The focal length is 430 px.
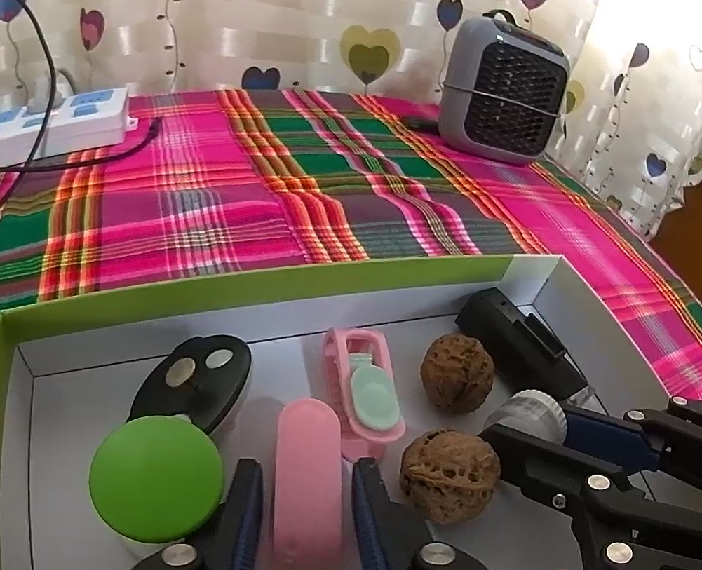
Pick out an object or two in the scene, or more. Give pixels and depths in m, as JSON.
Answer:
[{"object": "power strip", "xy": [54, 120], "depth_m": 0.242}, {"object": "grey fan heater", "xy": [506, 85], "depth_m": 0.330}, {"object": "green round lid", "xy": [156, 478], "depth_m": 0.084}, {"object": "pink oblong case", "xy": [306, 503], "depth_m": 0.096}, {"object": "pink clip", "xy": [366, 390], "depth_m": 0.127}]

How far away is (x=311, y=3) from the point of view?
15.69 inches

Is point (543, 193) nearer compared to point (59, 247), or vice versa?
point (59, 247)

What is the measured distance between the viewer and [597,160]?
75.5 cm

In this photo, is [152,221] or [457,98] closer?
[152,221]

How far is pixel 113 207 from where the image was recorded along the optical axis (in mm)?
206

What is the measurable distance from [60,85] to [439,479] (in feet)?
1.478

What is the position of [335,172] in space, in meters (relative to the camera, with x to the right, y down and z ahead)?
(-0.009, -0.075, 0.281)

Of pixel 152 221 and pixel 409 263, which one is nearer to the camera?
pixel 409 263

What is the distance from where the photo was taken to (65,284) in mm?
161

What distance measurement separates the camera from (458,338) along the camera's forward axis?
15.3cm

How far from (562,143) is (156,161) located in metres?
0.556

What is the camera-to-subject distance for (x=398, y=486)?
127mm

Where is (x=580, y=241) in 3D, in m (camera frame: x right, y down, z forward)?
(0.180, -0.041, 0.306)

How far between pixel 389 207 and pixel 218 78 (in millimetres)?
275

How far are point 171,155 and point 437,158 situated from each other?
0.684 feet

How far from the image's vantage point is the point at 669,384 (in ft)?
0.670

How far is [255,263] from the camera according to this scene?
195mm
